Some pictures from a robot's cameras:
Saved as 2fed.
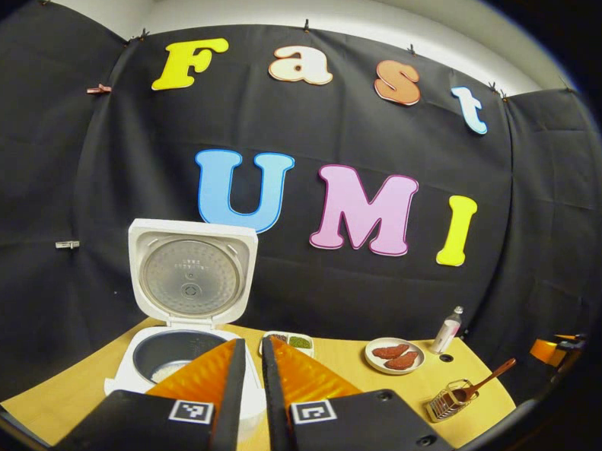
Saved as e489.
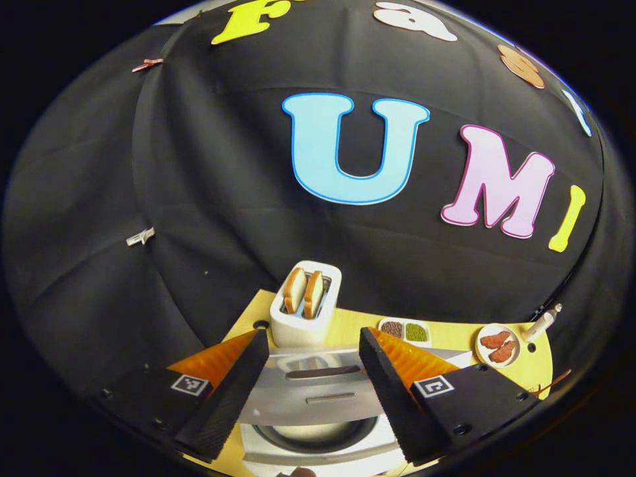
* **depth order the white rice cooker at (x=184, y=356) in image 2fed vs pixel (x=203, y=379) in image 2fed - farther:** The white rice cooker at (x=184, y=356) in image 2fed
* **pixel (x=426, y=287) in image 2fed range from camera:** 32 inches
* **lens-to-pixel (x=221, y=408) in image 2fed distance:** 2 inches
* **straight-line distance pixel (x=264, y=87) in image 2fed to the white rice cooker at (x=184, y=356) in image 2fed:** 38 inches
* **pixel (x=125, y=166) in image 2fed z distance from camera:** 28 inches
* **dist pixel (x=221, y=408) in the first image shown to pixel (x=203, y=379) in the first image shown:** 1 inch
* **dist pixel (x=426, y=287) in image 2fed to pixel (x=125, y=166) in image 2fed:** 48 inches
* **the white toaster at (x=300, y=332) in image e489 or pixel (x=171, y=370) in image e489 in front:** Pixel (x=171, y=370) in image e489
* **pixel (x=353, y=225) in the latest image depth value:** 21 inches
